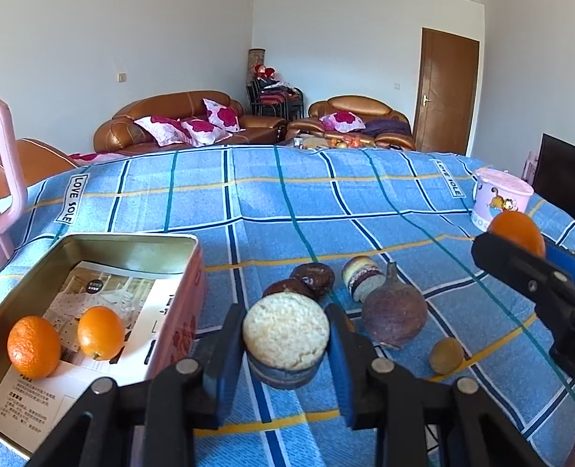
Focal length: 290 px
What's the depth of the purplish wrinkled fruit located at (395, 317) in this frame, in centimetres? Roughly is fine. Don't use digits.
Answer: Seventeen centimetres.
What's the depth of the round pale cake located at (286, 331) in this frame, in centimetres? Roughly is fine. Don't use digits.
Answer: Ten centimetres.
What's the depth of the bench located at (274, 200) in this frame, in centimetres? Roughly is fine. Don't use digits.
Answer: Thirty-six centimetres.
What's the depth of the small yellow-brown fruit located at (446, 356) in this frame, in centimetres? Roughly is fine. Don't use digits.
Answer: Sixteen centimetres.
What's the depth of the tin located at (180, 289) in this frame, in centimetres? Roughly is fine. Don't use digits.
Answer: Seventeen centimetres.
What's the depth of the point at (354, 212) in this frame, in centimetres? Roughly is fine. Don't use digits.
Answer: Thirty-eight centimetres.
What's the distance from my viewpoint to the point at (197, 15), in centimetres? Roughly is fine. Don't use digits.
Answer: Two hundred sixty centimetres.
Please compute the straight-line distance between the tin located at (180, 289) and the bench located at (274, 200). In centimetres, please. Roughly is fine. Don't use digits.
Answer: Twenty-two centimetres.
